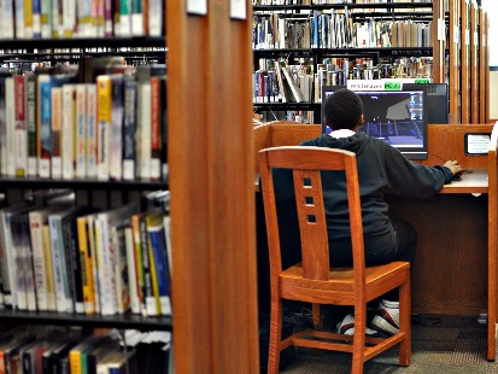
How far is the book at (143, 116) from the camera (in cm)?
243.4
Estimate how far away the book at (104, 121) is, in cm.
245.1
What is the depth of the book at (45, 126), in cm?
251.6
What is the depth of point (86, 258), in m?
2.496
